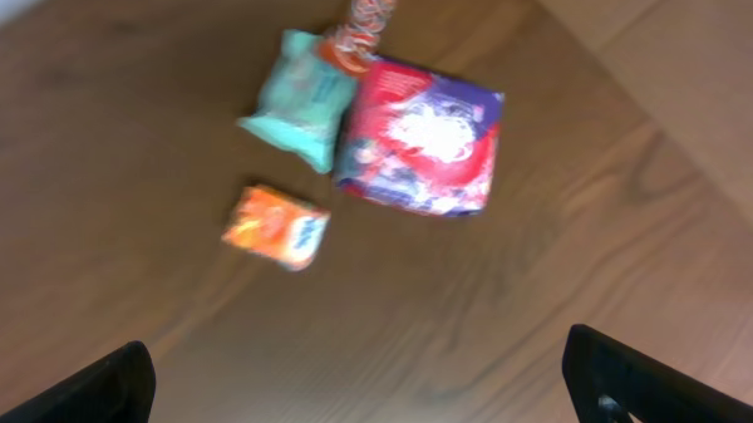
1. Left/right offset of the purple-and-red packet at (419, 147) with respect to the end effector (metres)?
right: 0.061 m
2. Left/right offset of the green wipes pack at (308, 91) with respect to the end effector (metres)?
left: 0.039 m
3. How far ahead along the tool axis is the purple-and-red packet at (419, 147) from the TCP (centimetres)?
27.9 cm
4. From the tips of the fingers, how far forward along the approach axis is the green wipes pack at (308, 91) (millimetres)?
324 mm
